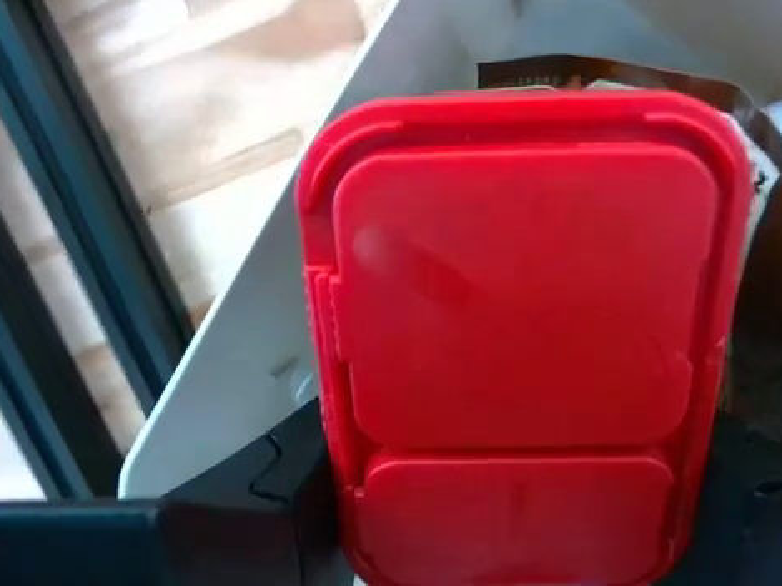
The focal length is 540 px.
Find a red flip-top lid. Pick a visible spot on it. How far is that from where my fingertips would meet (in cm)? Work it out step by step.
Where the fingertips would meet: at (489, 385), depth ≈ 11.0 cm
Red flip-top lid: at (524, 217), depth ≈ 5.9 cm
Forward = object depth − fingertip depth = 5.9 − 11.0 = -5.1 cm
Right of the fingertips ≈ -0.1 cm
Down from the fingertips ≈ -2.7 cm
Straight-line distance = √(forward² + right² + down²) = √((-5.1)² + (-0.1)² + (-2.7)²) = 5.8 cm
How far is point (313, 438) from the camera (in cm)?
7.3
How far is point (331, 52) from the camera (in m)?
0.179
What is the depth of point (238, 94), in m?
0.186
